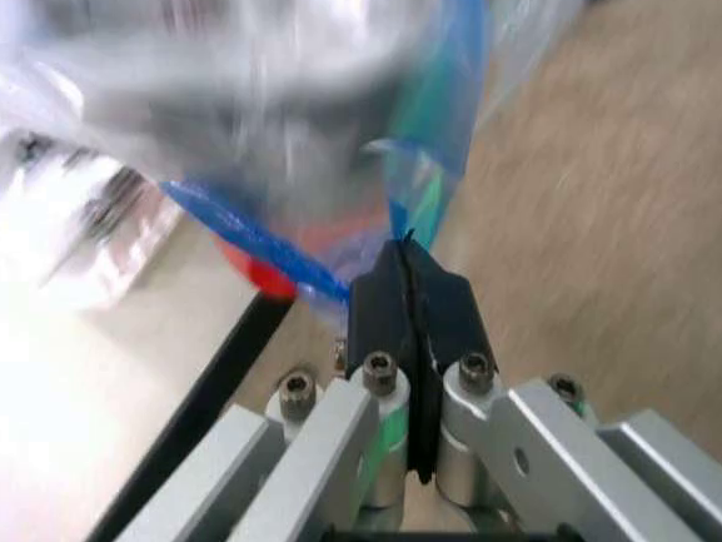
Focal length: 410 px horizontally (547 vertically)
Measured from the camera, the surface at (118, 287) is 39.0 centimetres away.
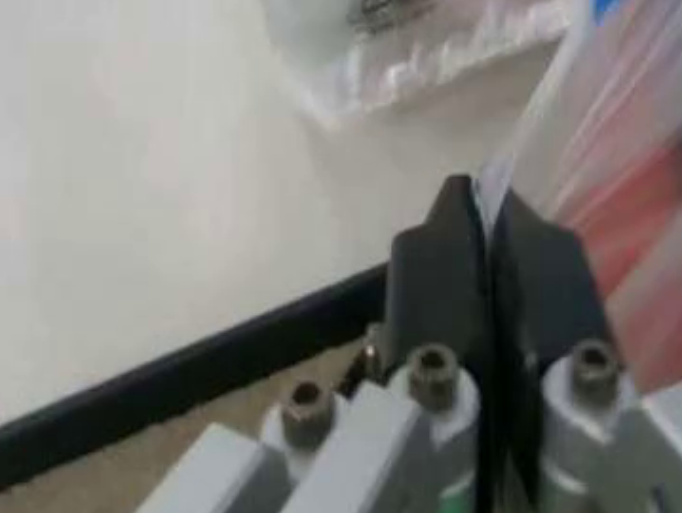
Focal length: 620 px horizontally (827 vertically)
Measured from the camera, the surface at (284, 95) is 45.6 centimetres away.
